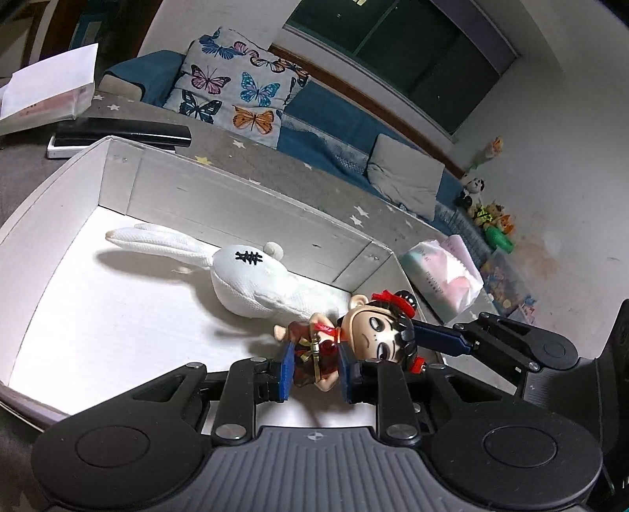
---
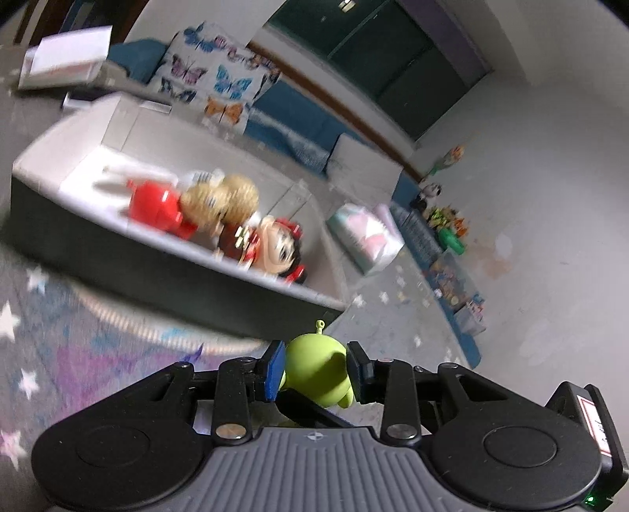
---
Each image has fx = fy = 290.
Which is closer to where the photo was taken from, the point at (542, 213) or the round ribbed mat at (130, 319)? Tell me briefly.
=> the round ribbed mat at (130, 319)
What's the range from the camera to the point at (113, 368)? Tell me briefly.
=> Approximately 5.9 in.
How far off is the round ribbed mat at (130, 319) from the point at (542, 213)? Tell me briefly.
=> Close to 96.7 in.
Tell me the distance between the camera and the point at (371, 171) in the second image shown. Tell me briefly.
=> 79.4 in.
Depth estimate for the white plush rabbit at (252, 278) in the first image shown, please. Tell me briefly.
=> Close to 7.3 in.
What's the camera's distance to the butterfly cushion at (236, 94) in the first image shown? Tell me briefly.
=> Close to 46.8 in.
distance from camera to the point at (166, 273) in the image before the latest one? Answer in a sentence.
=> The camera is 7.9 in from the point at (166, 273) in the image before the latest one.
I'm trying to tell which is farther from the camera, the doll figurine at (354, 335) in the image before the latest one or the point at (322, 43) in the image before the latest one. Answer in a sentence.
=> The point at (322, 43) in the image before the latest one is deeper.
